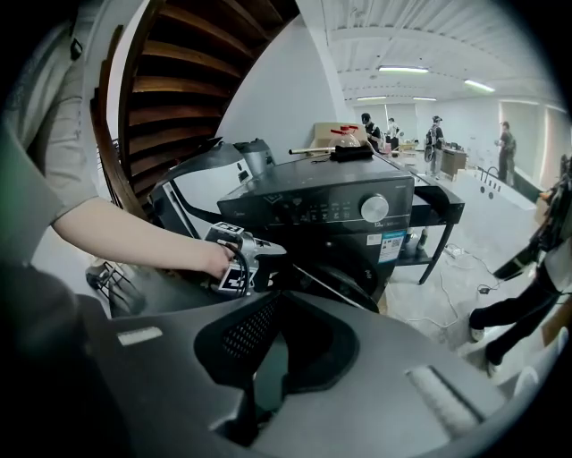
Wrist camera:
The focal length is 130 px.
Question: Give the depth of the spot at (x=182, y=220) relative to the camera.
Answer: 69.9 cm.

Question: Guess how far the spot at (x=377, y=119) is from the lens.
Answer: 341.9 cm.

Question: Between the washer at (x=326, y=204) and the spot at (x=336, y=195), how far is it?
Answer: 3.2 cm.

